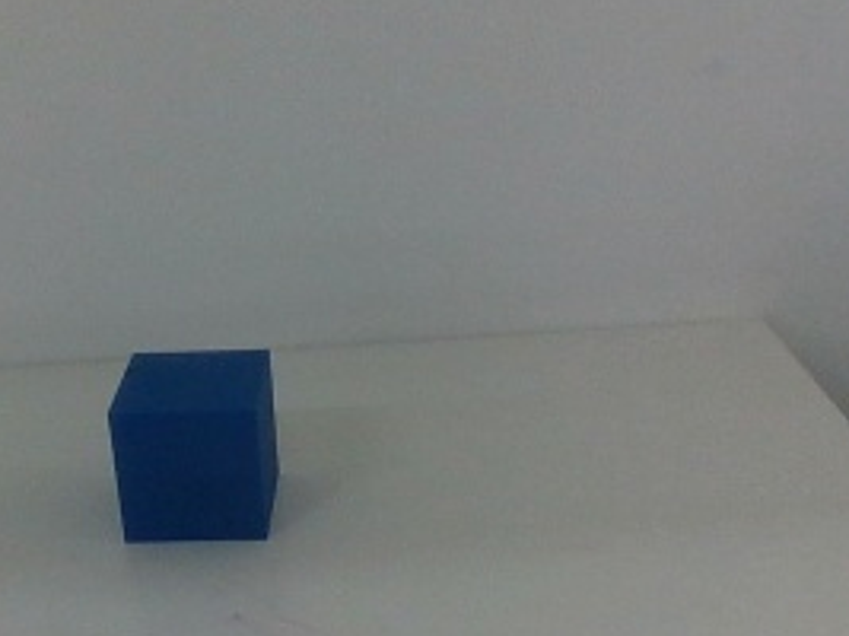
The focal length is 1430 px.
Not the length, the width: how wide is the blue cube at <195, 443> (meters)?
~0.05 meters

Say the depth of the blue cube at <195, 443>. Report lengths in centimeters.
~48 centimeters

